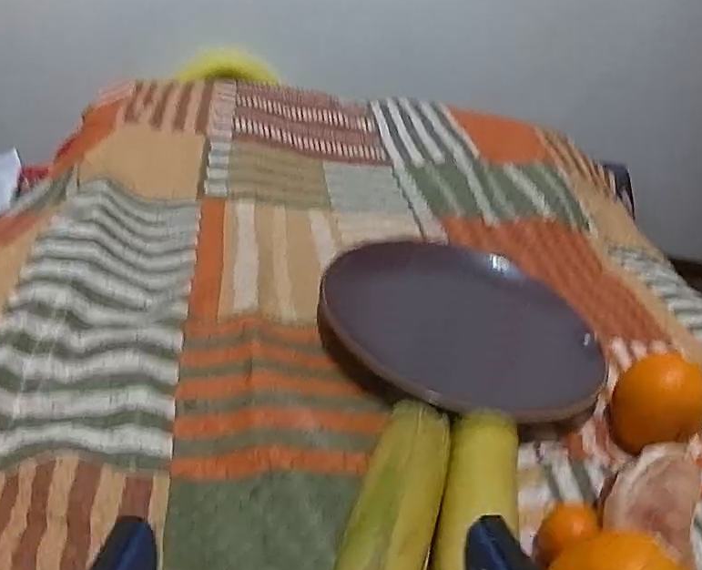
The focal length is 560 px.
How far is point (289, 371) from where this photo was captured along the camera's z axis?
299mm

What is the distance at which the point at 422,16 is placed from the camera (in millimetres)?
1321

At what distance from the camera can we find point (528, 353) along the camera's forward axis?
13.81 inches

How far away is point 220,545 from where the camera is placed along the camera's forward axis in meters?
0.207

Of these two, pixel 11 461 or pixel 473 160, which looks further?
pixel 473 160

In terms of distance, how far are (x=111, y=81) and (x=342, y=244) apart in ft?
3.657

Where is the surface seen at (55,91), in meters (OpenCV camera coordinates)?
(-0.735, -0.529, 1.241)

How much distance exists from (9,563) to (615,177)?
1.603 metres

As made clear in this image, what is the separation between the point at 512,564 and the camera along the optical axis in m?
0.091

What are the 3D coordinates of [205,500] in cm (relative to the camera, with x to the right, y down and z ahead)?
(-6.5, 9.5, 23.0)

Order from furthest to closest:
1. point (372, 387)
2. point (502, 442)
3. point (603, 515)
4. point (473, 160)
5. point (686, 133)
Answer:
point (686, 133)
point (473, 160)
point (372, 387)
point (502, 442)
point (603, 515)

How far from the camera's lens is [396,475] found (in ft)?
0.715

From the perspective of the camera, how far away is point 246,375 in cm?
29.1

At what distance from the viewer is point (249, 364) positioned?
297 mm

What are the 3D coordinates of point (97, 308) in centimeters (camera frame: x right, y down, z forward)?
(-15.3, 1.0, 31.7)

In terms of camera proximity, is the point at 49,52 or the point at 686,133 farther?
the point at 686,133

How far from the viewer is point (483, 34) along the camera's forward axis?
53.67 inches

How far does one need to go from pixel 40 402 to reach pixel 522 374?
10.91 inches

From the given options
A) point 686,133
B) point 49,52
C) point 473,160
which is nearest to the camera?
point 473,160

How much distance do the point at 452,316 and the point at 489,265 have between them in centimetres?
7.5

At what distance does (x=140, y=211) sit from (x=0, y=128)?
1.166m

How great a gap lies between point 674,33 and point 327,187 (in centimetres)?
150.1

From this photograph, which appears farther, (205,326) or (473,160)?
(473,160)
